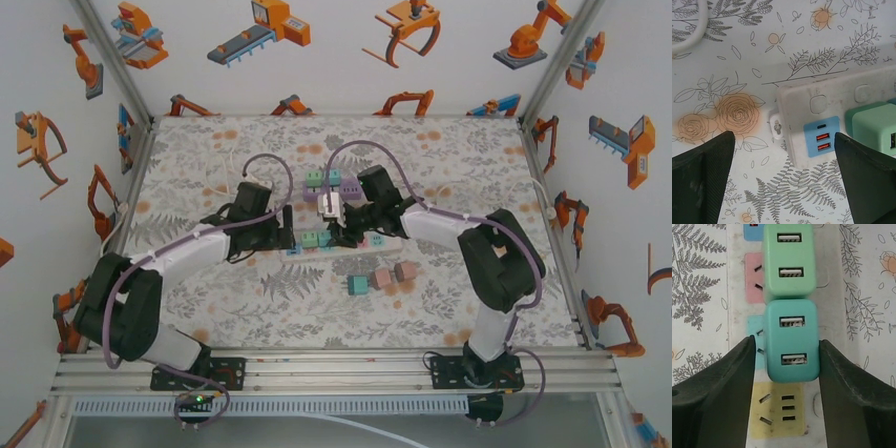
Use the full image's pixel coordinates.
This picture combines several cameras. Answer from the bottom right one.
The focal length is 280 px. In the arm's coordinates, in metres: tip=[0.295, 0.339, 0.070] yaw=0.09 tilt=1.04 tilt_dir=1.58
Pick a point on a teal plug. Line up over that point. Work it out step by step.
Teal plug: pixel (791, 342)
Going straight down, the gripper lands at: (785, 345)
Gap right in the image ≈ 0.000 m
Gap up in the image ≈ 0.000 m
Image right, in the arm's axes = (cos(yaw), sin(yaw)) = (cos(0.09), sin(0.09)) = (0.996, 0.090)
Image up, in the arm's axes = (-sin(yaw), cos(yaw)) = (-0.090, 0.996)
Move = gap right * image right + gap up * image up = 0.000 * (0.996, 0.090) + 0.000 * (-0.090, 0.996) = (0.000, 0.000) m
Goal = tip + move = (0.295, 0.339) + (0.000, 0.000) = (0.295, 0.339) m
Distance to move = sqrt(0.000^2 + 0.000^2) = 0.000 m
Lined up before moving (within 0.02 m)? 0.000 < 0.02, so yes
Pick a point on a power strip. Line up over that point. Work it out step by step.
Power strip: pixel (735, 248)
Going straight down, the gripper lands at: (785, 345)
Gap right in the image ≈ -0.030 m
Gap up in the image ≈ 0.064 m
Image right, in the arm's axes = (cos(yaw), sin(yaw)) = (cos(0.09), sin(0.09)) = (0.996, 0.090)
Image up, in the arm's axes = (-sin(yaw), cos(yaw)) = (-0.090, 0.996)
Move = gap right * image right + gap up * image up = -0.030 * (0.996, 0.090) + 0.064 * (-0.090, 0.996) = (-0.036, 0.061) m
Goal = tip + move = (0.295, 0.339) + (-0.036, 0.061) = (0.259, 0.400) m
Distance to move = sqrt((-0.036)^2 + 0.061^2) = 0.071 m
Lined up before moving (within 0.02 m)? 0.071 >= 0.02, so no
